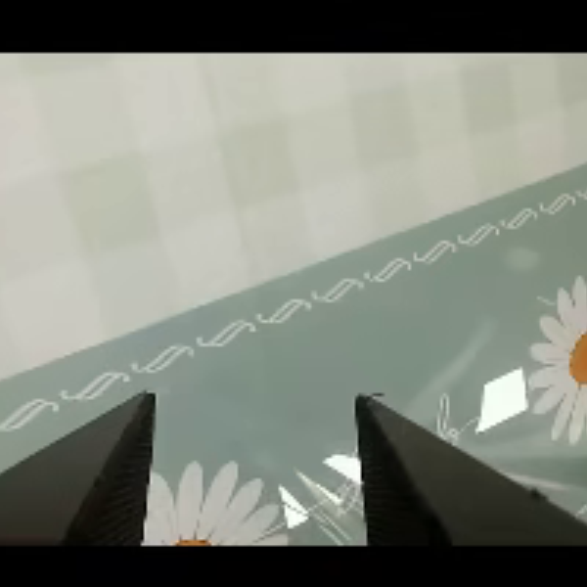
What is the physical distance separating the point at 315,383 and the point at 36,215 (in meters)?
0.168

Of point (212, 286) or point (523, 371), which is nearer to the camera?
point (212, 286)

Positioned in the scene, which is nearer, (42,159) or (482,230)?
(42,159)

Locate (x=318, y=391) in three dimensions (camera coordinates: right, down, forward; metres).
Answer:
(0.013, 0.053, 0.381)

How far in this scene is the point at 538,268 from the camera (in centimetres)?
45.6

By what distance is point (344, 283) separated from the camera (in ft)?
1.251

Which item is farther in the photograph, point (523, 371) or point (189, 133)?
point (523, 371)

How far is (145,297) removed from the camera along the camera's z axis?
0.325 metres

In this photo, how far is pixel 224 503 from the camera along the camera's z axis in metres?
0.359

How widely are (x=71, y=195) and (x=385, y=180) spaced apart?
0.169 m

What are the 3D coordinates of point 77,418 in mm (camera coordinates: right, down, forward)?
(-98, 57, 315)

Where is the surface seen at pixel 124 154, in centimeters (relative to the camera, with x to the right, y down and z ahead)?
(-7.5, -6.2, 31.1)

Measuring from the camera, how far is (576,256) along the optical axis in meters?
0.473

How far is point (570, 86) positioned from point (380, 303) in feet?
0.621

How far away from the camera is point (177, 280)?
0.332 meters

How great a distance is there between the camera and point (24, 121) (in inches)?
11.36

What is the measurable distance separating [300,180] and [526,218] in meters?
0.165

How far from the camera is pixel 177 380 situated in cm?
33.8

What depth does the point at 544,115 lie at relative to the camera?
1.442ft

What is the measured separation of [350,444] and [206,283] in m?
0.130

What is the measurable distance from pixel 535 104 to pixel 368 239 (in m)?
0.144
